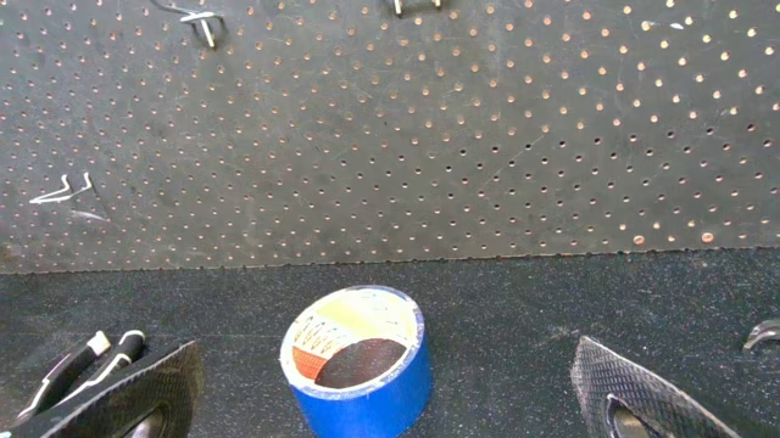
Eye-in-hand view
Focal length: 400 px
(1) Side offset from my fingertips to the pegboard near (510, 128)? (Unit: cm)
Solution: 9.0 to the right
(2) Side offset from my fingertips to the blue tape roll near (372, 409)? (Unit: cm)
Solution: 1.0 to the left
(3) If the end effector travels 40cm straight along where it's pointed, does it stop short of the pegboard near (510, 128)? Return a boolean.
Solution: false
(4) Along the gripper's pointing direction, how far is the fingertip plane from the blue tape roll near (372, 409)? (Unit: cm)
Solution: 6.6
